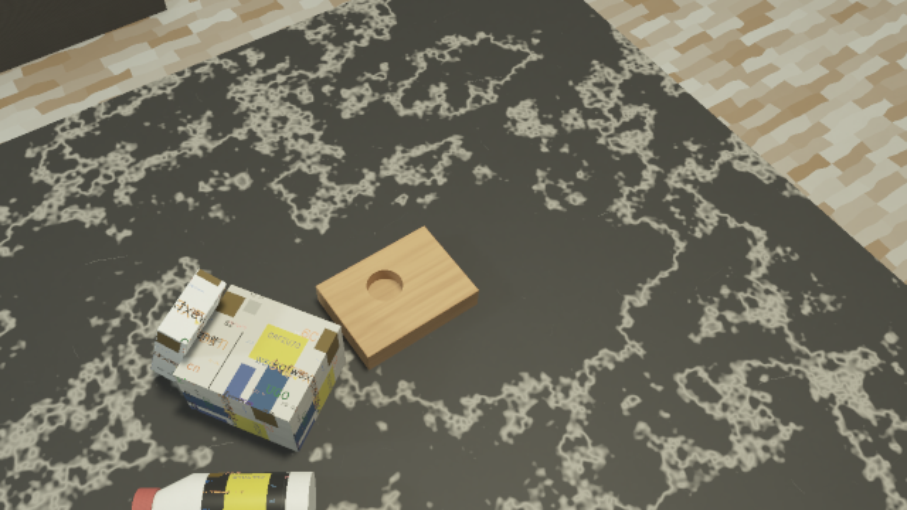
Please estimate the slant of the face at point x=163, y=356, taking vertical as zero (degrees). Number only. 0
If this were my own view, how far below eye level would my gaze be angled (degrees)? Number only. 56
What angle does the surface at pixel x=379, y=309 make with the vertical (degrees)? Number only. 90
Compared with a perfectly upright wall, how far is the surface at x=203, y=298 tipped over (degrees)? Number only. 70
